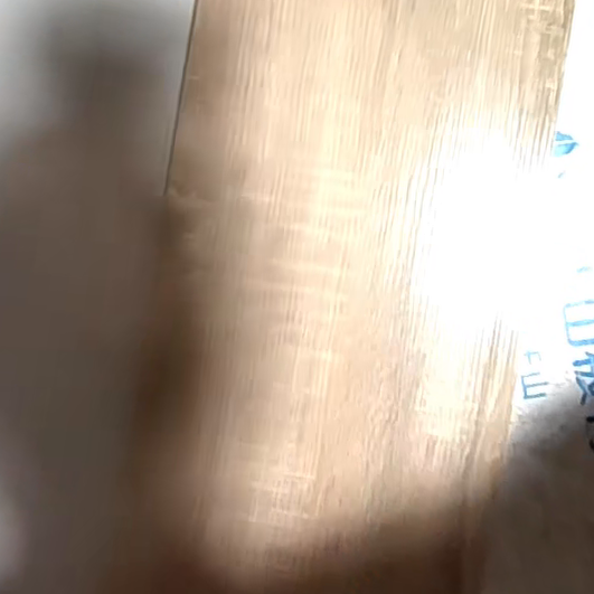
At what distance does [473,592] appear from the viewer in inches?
17.84

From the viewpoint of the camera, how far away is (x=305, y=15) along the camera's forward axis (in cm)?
38.5

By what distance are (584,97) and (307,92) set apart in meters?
0.179

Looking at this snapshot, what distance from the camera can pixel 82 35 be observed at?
15.99 inches

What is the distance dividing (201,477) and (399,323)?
16.2 centimetres

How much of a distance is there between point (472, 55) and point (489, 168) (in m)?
0.072

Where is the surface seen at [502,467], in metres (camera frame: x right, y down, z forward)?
(0.127, 0.097, 0.440)

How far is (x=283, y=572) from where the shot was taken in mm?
458

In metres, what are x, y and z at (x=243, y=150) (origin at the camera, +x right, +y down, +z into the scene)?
(-0.035, -0.098, 0.407)

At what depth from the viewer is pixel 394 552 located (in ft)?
1.490

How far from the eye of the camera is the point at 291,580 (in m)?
0.459

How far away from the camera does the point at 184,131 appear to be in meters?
0.410

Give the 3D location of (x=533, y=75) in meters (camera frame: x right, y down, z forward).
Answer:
(0.147, -0.140, 0.385)

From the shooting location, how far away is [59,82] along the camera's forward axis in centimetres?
41.6

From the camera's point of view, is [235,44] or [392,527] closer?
[235,44]

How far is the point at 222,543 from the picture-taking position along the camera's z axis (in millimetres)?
458

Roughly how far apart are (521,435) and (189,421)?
0.213 m

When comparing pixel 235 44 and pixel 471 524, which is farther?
pixel 471 524

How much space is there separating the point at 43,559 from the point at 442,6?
0.455 metres

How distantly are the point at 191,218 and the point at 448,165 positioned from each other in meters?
0.169

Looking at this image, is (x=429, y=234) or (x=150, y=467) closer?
(x=429, y=234)
